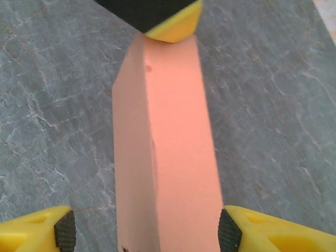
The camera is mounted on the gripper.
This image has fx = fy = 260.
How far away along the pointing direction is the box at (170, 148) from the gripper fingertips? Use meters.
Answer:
0.059
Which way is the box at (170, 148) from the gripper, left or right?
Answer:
right
